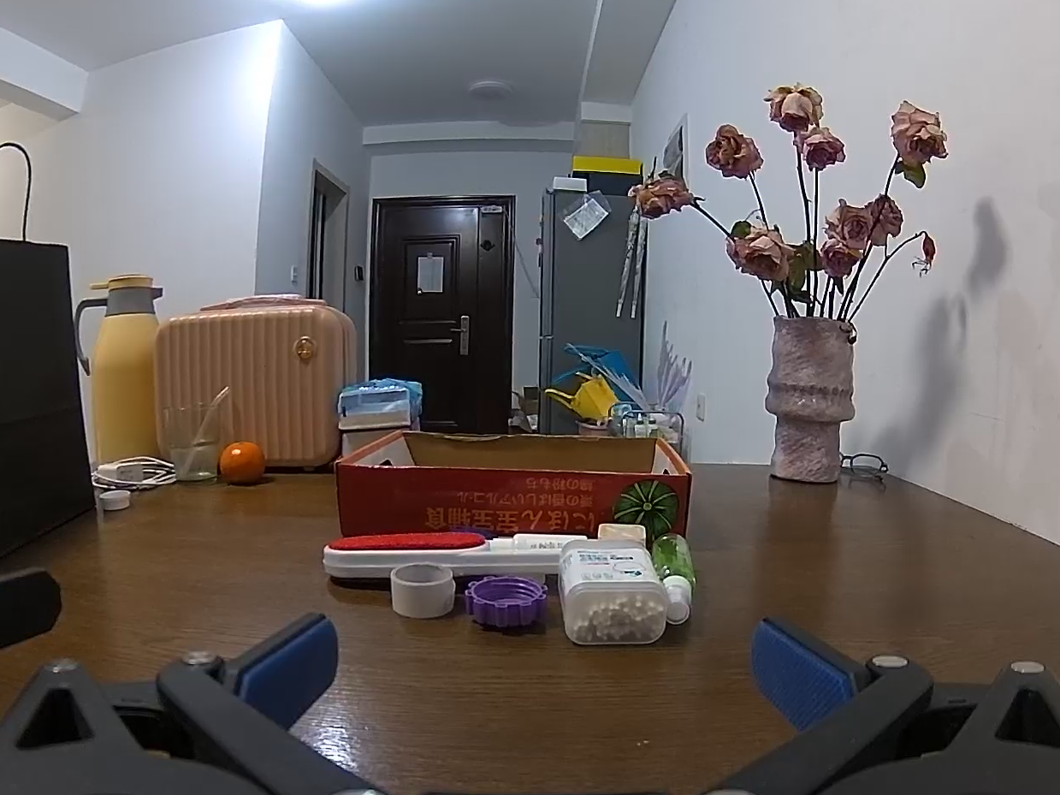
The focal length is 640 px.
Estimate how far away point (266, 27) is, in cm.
254.9
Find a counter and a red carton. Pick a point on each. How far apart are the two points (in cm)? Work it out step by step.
Counter: pixel (929, 537), depth ≈ 60.8 cm
Red carton: pixel (510, 491), depth ≈ 56.9 cm
Offset in the image plane ≈ 45.6 cm
Depth offset = 60.8 - 56.9 = 3.9 cm
Straight-line distance = √(offset in the image plane² + depth offset²) = √(45.6² + 3.9²) = 45.8 cm
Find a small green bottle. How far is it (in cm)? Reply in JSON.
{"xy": [674, 555], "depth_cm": 46.5}
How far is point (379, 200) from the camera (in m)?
4.843
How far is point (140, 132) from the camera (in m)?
2.593
